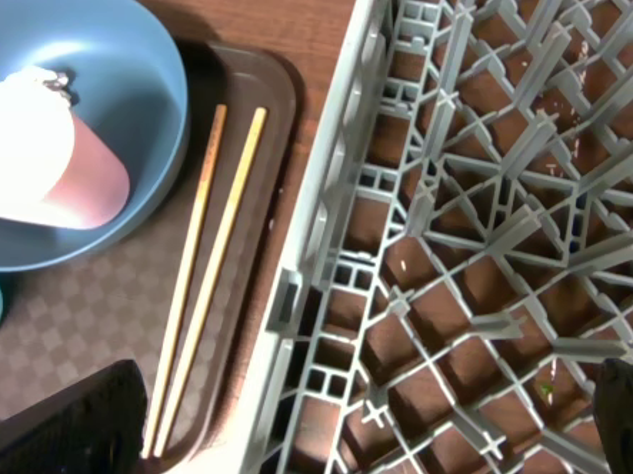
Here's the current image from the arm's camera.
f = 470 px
Prompt: In this photo, does the spot at (90, 463) lie less than 40 millimeters from the point the shot was taken from?
Response: no

Prompt: Which of these is closer to the viewer: the spot at (345, 340) or the spot at (312, 76)?
Response: spot at (345, 340)

Prompt: How far does the spot at (32, 264) lie from the point of view of this shot, in mm?
Response: 304

Prompt: How far does the spot at (206, 293) sit from the spot at (576, 291), in mm?
Response: 240

Prompt: How far do you reckon the spot at (345, 340) is from the spot at (179, 172), in mm?
Response: 156

Prompt: The spot at (206, 293) closer than 200 millimeters to the lens?
Response: no

Prompt: How far off is the spot at (32, 264) from the spot at (312, 76), in mm?
Response: 225

Prompt: Camera distance of the spot at (576, 291), in mm?
Response: 284

